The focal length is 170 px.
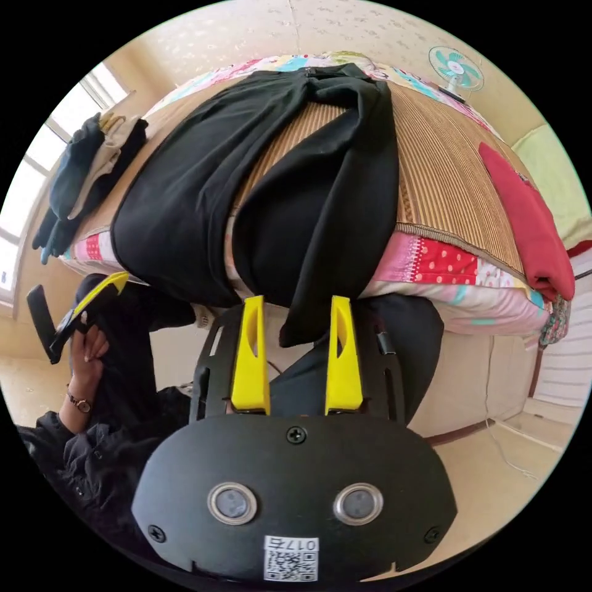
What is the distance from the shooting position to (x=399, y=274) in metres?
0.19

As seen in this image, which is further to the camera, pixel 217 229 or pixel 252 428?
pixel 217 229

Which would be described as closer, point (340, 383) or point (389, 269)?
point (340, 383)

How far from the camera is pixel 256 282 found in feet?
0.75

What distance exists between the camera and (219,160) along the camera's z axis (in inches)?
7.31

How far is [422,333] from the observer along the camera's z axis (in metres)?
0.18

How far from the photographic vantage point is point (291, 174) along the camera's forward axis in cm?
16.2

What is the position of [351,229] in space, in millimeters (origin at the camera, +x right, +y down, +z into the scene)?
(57, -77, 166)

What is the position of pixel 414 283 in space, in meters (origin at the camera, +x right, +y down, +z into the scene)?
(0.147, -0.025, 0.187)

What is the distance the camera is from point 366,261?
179mm

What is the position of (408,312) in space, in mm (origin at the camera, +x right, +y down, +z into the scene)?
(139, 12, 190)

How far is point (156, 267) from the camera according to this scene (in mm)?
232

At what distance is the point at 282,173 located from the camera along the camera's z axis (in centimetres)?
15.9

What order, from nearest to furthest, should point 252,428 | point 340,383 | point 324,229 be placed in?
point 252,428 → point 340,383 → point 324,229

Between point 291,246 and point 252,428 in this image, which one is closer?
point 252,428

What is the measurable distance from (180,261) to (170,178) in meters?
0.15

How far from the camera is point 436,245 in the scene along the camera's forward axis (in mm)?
166

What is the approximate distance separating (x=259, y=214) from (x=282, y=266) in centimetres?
6.7

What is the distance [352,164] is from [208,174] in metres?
0.19

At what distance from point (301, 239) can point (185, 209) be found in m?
0.16

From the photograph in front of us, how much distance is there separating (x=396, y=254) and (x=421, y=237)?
4.1 centimetres

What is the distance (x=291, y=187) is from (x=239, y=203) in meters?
0.07

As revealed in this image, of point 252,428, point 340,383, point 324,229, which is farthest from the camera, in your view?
point 324,229
